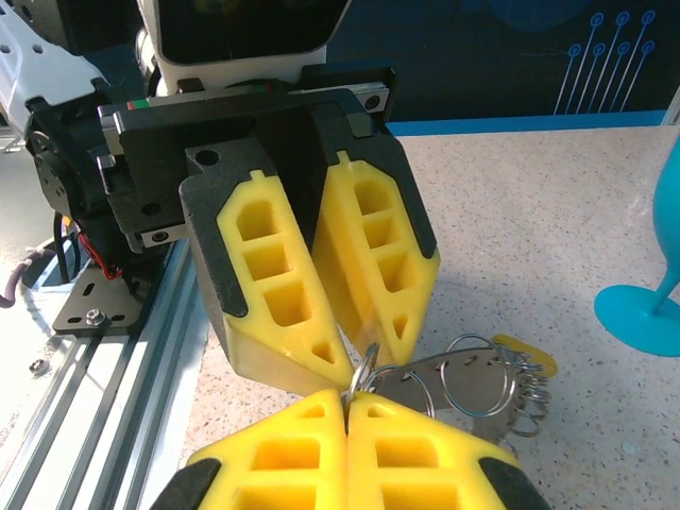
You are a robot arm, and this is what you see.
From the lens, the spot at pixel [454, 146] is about 574 millimeters away.
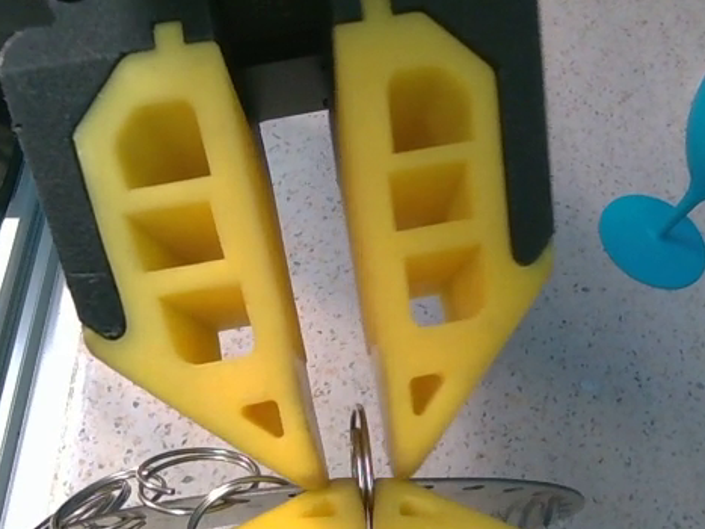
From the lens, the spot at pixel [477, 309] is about 83 millimeters away.
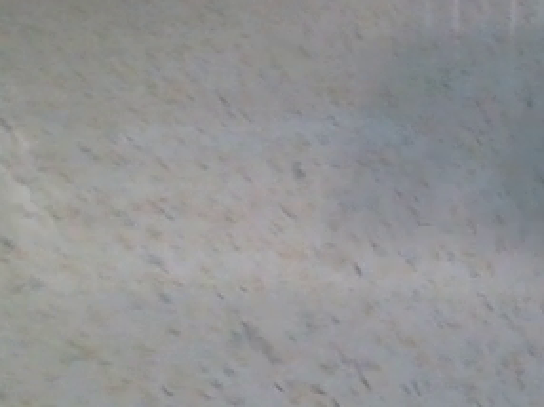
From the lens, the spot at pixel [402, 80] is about 314 millimeters away.
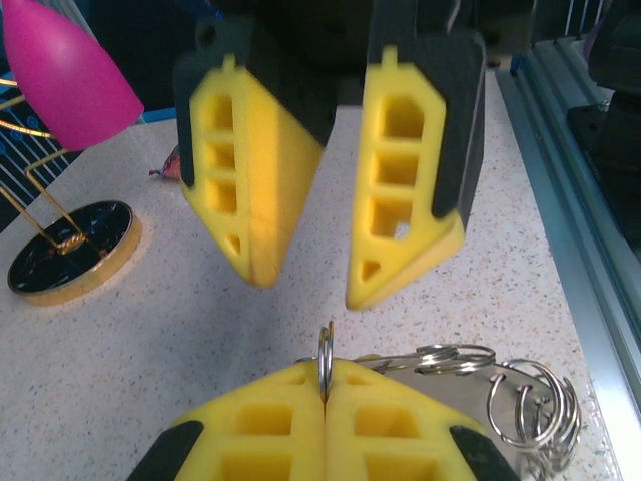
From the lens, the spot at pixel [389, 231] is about 111 millimeters away.
